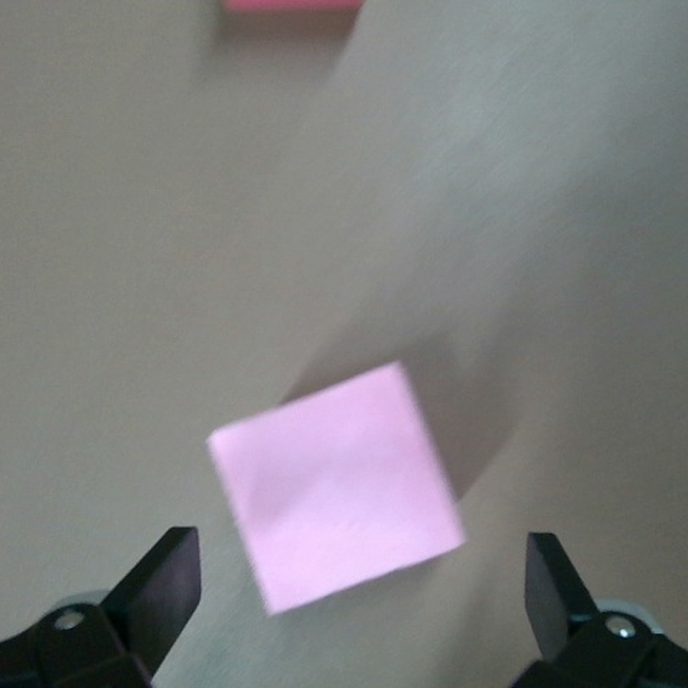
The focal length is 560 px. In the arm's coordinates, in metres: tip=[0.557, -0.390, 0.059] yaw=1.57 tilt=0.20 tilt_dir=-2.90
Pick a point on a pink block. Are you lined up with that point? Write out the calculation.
Pink block: at (338, 486)
Going straight down, the gripper lands at: (365, 555)
Gap right in the picture ≈ -0.008 m
Gap up in the picture ≈ 0.021 m
Picture right, in the arm's axes = (cos(yaw), sin(yaw)) = (cos(1.57), sin(1.57)) = (0.001, 1.000)
Picture up, in the arm's axes = (-sin(yaw), cos(yaw)) = (-1.000, 0.001)
Move = gap right * picture right + gap up * picture up = -0.008 * (0.001, 1.000) + 0.021 * (-1.000, 0.001) = (-0.021, -0.008) m
Goal = tip + move = (0.557, -0.390) + (-0.021, -0.008) = (0.536, -0.398) m
Distance to move = sqrt((-0.021)^2 + (-0.008)^2) = 0.022 m
Lined up (within 0.02 m)? 0.022 >= 0.02, so no
